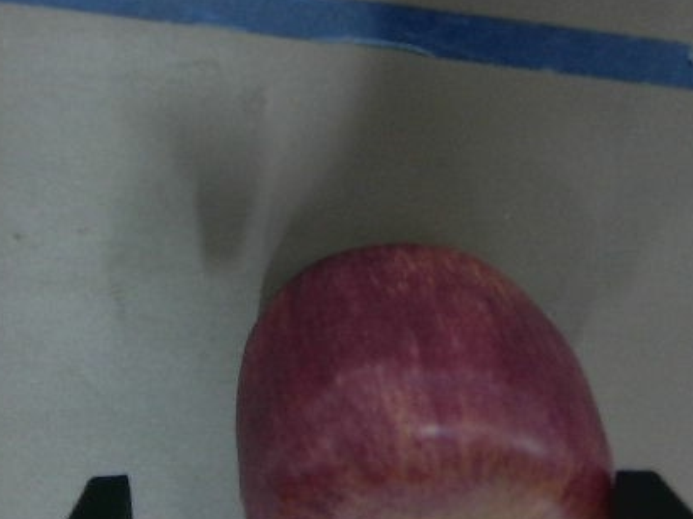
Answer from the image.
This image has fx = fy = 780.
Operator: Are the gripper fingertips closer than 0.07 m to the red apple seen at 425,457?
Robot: Yes
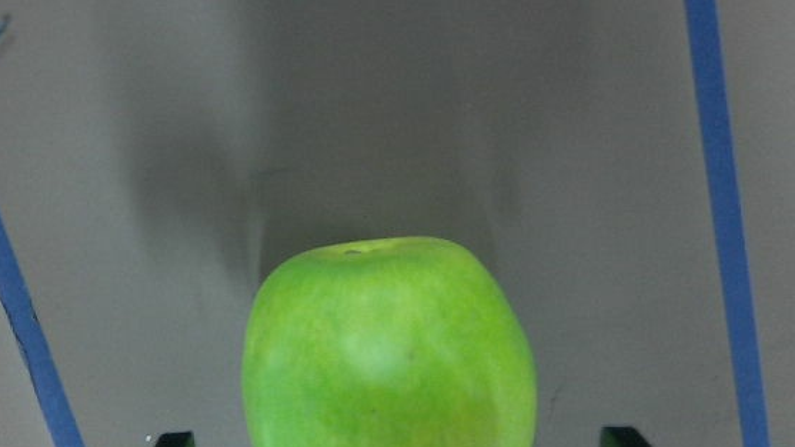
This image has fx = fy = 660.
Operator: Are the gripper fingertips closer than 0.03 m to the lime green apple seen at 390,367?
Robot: Yes
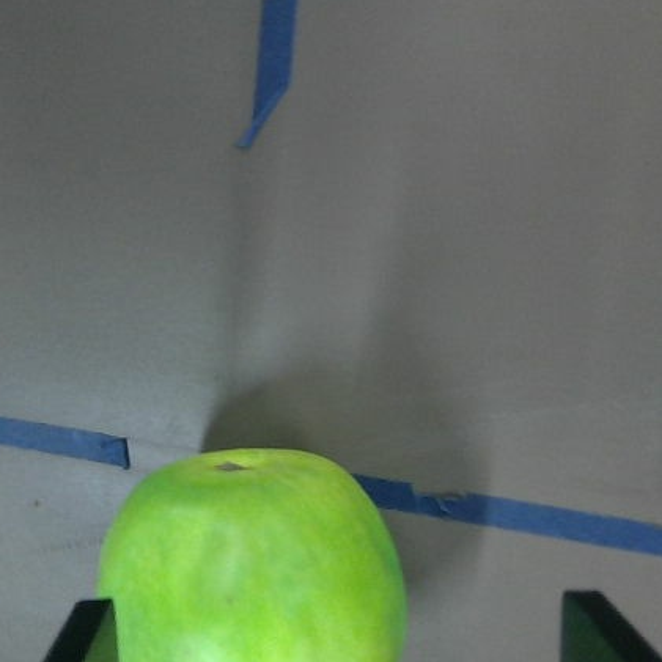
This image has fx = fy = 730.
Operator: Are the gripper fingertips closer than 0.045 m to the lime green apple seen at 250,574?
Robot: Yes
